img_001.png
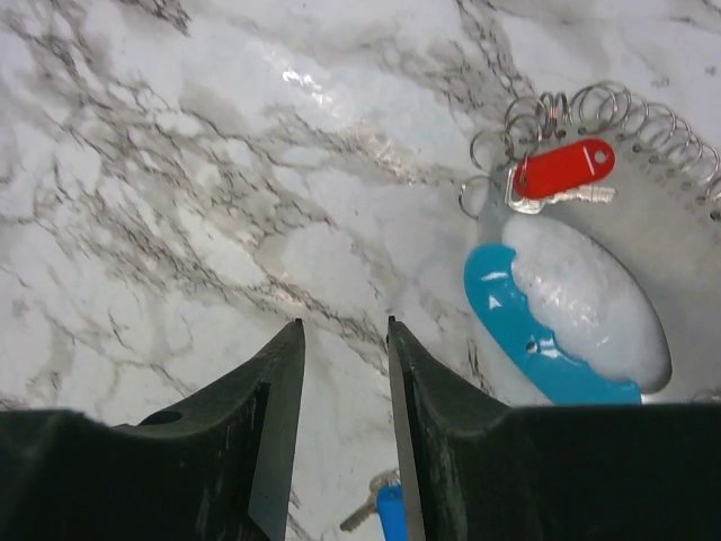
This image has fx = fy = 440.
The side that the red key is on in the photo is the right.
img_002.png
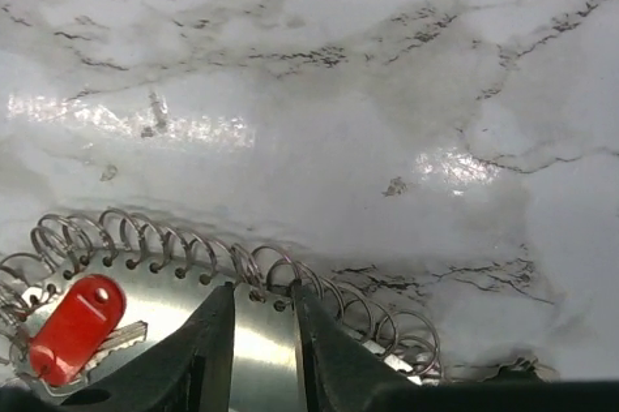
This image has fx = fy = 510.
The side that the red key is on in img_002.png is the left.
